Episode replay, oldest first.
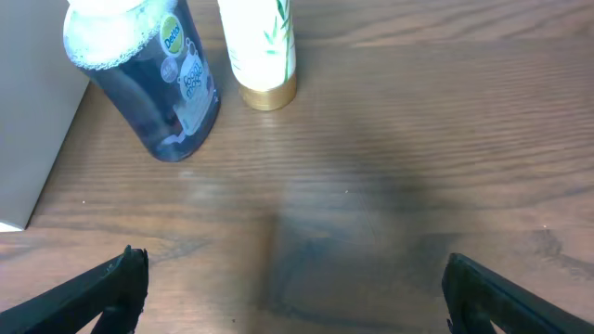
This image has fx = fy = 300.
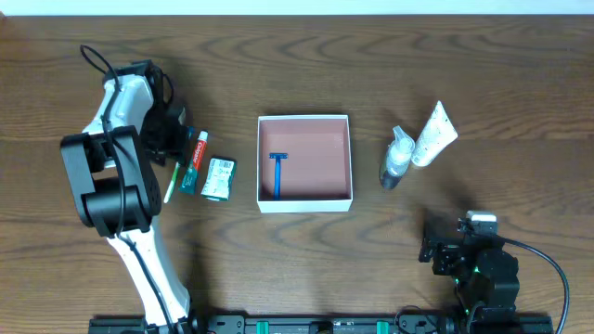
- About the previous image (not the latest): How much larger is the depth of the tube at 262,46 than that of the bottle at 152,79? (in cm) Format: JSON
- {"result_cm": 2.6}
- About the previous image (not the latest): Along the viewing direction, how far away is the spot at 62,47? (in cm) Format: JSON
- {"result_cm": 24.2}
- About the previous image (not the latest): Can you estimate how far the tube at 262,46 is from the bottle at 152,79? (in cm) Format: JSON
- {"result_cm": 7.0}
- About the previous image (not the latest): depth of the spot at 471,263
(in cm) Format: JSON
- {"result_cm": 8.3}
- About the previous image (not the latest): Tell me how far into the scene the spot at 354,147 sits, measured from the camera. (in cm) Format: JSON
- {"result_cm": 22.1}
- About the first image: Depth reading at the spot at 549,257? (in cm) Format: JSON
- {"result_cm": 17.6}
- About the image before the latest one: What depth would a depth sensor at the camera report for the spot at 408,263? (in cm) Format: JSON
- {"result_cm": 17.9}
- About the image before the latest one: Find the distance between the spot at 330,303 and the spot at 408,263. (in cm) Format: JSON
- {"result_cm": 5.3}
